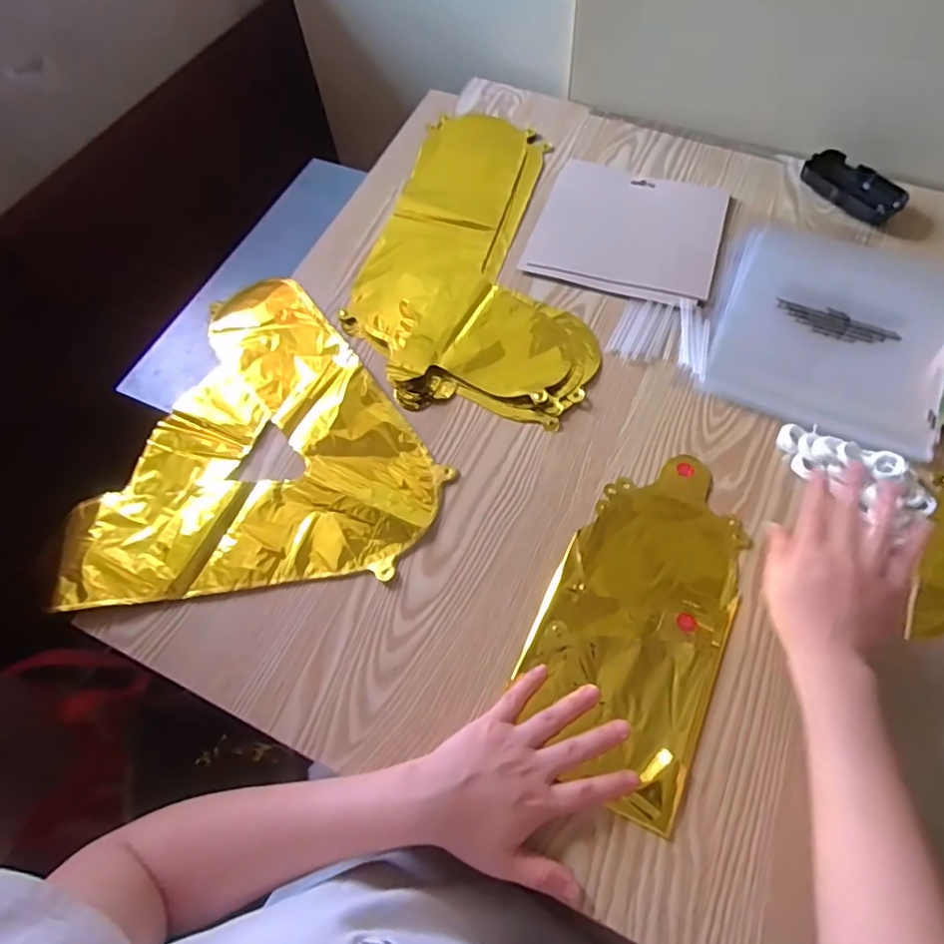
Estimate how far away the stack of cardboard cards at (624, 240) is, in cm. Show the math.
Edges: (540, 214), (718, 251)
Real size ≈ 20.0 cm
Size in pixels = √((718 − 540)² + (251 − 214)²) = 182 px
Focal length ≈ 600 px
Depth = focal length × real size ÷ size in pixels = 600 × 20.0 ÷ 182 = 65.9 cm
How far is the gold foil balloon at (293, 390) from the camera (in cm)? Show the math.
Edges: (71, 513), (437, 510)
Real size ≈ 35.0 cm
Size in pixels = √((437 − 71)² + (513 − 510)²) = 366 px
Depth = focal length × real size ÷ size in pixels = 600 × 35.0 ÷ 366 = 57.4 cm
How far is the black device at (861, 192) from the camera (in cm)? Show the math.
Edges: (807, 159), (894, 215)
Real size ≈ 11.3 cm
Size in pixels = √((894 − 807)² + (215 − 159)²) = 103 px
Depth = focal length × real size ÷ size in pixels = 600 × 11.3 ÷ 103 = 65.8 cm
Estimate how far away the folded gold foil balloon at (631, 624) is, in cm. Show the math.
Edges: (680, 456), (585, 777)
Real size ≈ 27.2 cm
Size in pixels = √((680 − 585)² + (777 − 456)²) = 335 px
Depth = focal length × real size ÷ size in pixels = 600 × 27.2 ÷ 335 = 48.7 cm
